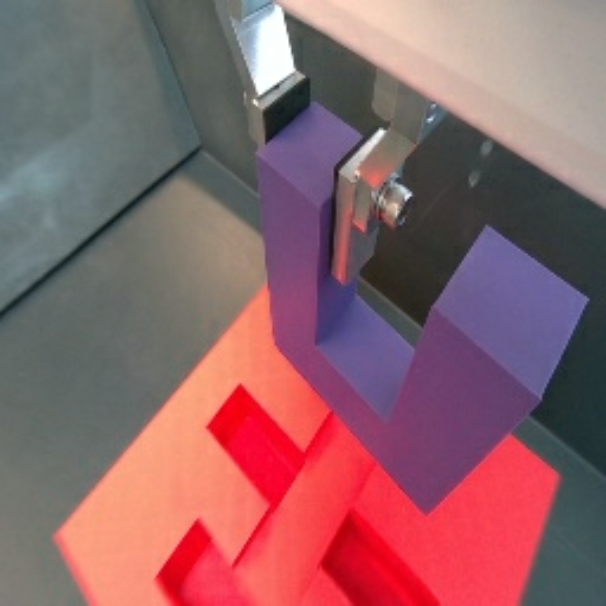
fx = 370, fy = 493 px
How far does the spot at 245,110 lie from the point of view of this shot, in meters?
It's roughly 0.393 m from the lens.

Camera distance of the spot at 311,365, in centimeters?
About 19.1 cm.

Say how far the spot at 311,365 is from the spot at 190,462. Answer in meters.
That's roughly 0.113 m.

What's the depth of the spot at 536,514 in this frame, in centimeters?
The depth is 22.7 cm.

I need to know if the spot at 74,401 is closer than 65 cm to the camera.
Yes

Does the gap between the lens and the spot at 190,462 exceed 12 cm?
Yes

